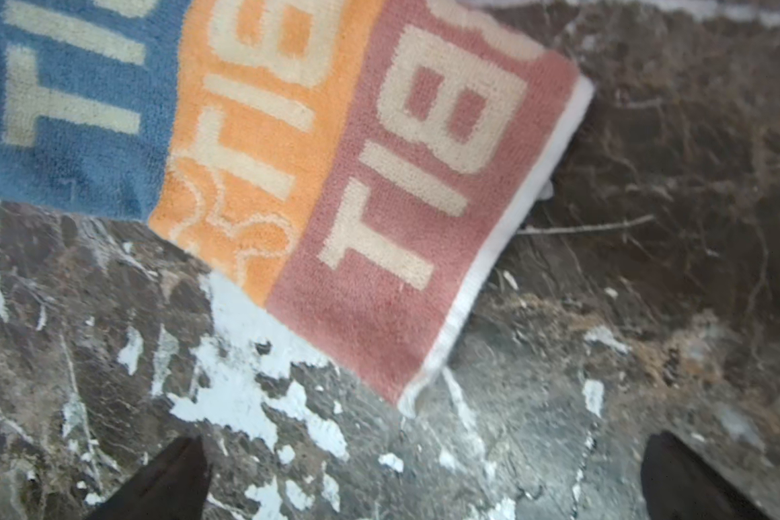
<question>Robot self-check: advance 70 mm in gripper direction; still short of the towel at (144, 54)?</question>
<answer>Yes</answer>
<question>Operator question: how far should I jog the arm left/right and up/down to center on the towel at (144, 54)?</question>
<answer>Left: 94 mm, then up: 60 mm</answer>
